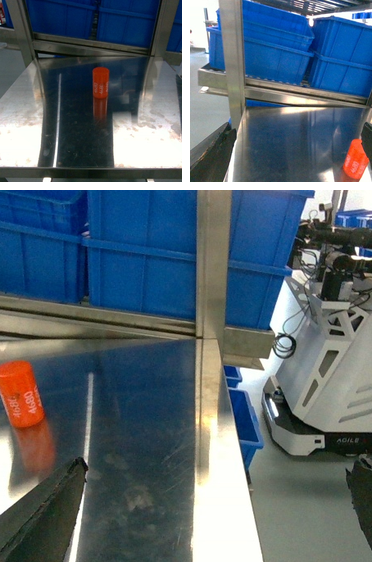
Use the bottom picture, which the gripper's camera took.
(1) Along the direction of approach, how far does the capacitor seen at [20, 394] lie ahead of the tips? Answer in a sentence.
Solution: In the pointing direction, the distance still to close between the jaws and the capacitor seen at [20, 394] is 11.6in.
(2) Is it a move to the right to line the TCP up with the capacitor seen at [20, 394]? (yes/no)
Solution: No.
